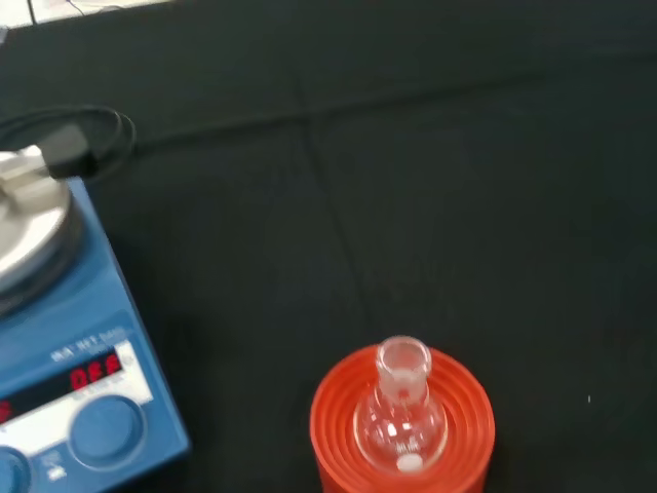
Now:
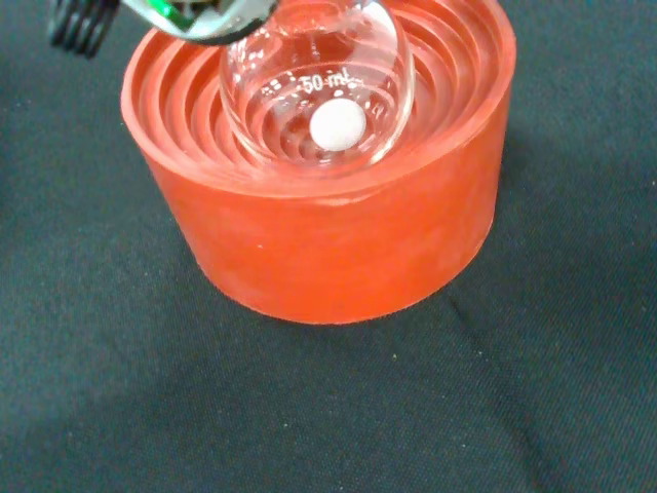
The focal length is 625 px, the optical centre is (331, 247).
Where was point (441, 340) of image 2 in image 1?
out of view
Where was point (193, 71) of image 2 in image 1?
[339, 405]
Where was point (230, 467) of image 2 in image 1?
out of view
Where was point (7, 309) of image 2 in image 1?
out of view
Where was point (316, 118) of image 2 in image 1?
[401, 460]
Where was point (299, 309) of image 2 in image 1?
out of view
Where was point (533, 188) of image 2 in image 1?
[504, 477]
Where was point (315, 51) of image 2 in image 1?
[403, 427]
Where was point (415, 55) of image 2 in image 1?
[448, 411]
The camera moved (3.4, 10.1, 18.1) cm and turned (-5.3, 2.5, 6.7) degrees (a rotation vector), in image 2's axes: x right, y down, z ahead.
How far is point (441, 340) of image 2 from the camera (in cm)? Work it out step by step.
Match in image 1: out of view, so can't triangulate
Depth ≈ 15.7 cm
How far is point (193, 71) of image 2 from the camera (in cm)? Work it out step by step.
Match in image 1: (339, 405)
Lens distortion: small
Corrected for the turn = (339, 405) rotated by (5.3, -2.5, -6.7) degrees = (327, 344)
Parallax in y = 344 − 71 = 273 px
Pixels from centre = 344 − 247 = 97 px
Depth = (focal length × move down − pixels from centre × move ahead) ÷ parallax = (625 × 10.1 − 97 × 18.1) ÷ 273 = (6312.5 − 1755.7) ÷ 273 = 4556.8 ÷ 273 = 16.7 cm
